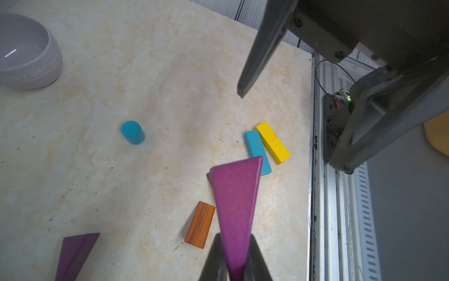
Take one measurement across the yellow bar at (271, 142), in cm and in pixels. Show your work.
True size ≈ 8.7 cm
Endpoints: (259, 124), (284, 160)
Size in pixels = √((284 − 259)² + (160 − 124)²) = 44 px
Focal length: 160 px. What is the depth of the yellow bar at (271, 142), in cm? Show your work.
Distance = focal length × true size ÷ size in pixels = 160 × 8.7 ÷ 44 = 31.6 cm
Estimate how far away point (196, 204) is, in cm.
26.2
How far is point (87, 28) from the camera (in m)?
0.344
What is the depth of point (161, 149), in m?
0.283
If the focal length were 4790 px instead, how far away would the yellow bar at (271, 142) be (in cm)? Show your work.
Distance = focal length × true size ÷ size in pixels = 4790 × 8.7 ÷ 44 = 947.1 cm
